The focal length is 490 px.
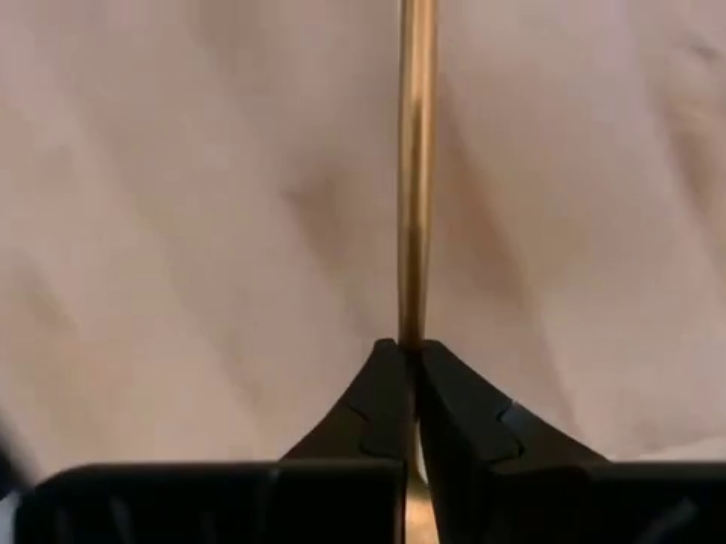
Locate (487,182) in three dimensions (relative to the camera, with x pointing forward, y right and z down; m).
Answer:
(0.124, 0.032, -0.023)

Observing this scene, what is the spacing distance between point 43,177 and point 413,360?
0.427 ft

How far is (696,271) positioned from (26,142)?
191 mm

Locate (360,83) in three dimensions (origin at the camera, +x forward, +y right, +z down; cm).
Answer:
(12.4, -0.1, -4.7)

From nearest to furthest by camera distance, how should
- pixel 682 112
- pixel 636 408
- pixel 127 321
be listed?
pixel 682 112
pixel 636 408
pixel 127 321

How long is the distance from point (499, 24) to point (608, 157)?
41 millimetres

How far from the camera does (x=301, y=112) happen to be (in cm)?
12.9

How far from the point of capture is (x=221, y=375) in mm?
159

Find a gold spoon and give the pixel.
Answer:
(415, 182)

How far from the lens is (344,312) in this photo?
14.3 cm

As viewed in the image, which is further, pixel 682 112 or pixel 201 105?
pixel 201 105

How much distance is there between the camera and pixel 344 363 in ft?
0.486

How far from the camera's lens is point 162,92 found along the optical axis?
5.31 inches

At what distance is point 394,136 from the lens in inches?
4.95

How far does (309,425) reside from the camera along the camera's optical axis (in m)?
0.158

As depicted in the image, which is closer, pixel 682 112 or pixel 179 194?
pixel 682 112

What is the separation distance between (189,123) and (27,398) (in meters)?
0.124

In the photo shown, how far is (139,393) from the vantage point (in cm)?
16.8
